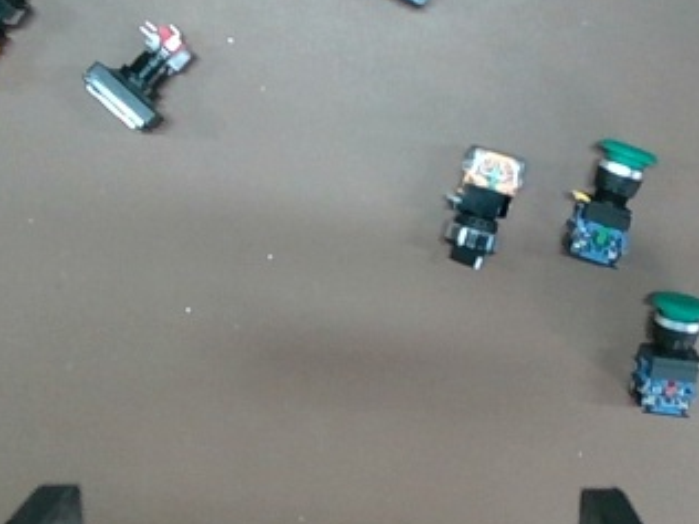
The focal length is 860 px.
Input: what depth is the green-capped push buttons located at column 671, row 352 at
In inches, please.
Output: 22.3
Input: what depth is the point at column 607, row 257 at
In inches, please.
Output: 21.7
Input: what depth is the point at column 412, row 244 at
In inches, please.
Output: 22.6
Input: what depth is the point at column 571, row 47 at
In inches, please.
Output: 21.5
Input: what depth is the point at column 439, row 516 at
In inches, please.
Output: 24.2
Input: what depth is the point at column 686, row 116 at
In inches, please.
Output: 21.8
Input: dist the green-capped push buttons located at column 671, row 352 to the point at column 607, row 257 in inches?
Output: 3.1
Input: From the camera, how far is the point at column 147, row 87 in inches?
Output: 21.3
